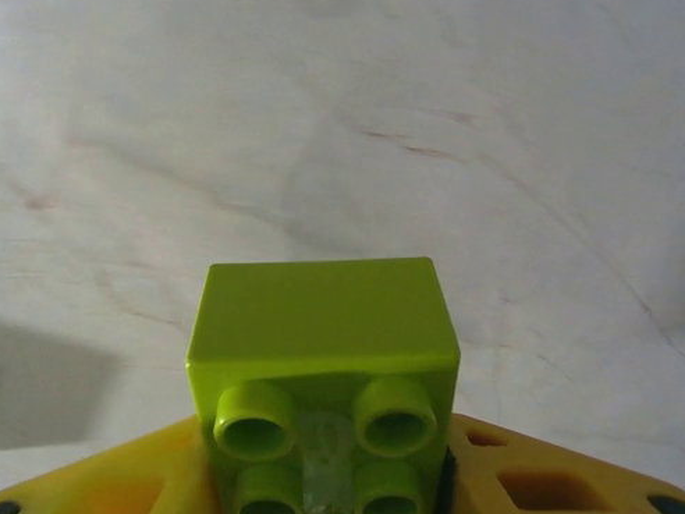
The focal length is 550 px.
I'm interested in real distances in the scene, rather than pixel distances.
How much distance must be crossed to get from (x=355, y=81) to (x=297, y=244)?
0.038 metres

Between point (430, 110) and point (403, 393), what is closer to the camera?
point (403, 393)

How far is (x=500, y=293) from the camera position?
0.447 ft

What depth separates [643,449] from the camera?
17.8 centimetres

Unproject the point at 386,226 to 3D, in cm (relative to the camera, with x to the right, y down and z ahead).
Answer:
(1.0, -0.7, 12.2)

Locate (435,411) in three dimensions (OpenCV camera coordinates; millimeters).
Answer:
(12, 20, 70)

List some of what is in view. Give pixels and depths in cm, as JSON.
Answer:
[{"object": "lime-green lego", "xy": [322, 375], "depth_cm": 6.5}]

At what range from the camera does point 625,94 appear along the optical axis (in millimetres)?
112

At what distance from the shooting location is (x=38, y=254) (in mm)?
114

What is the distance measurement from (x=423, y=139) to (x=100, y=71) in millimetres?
63

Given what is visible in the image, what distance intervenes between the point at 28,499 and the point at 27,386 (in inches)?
3.18

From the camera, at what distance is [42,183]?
10.6 cm

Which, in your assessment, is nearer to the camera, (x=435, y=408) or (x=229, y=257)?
(x=435, y=408)

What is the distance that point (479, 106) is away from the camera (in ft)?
0.359

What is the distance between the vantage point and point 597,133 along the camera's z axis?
0.381 feet

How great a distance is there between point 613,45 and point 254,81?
0.070m

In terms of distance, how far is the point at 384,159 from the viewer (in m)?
0.113

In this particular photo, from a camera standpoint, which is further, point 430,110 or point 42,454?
point 42,454
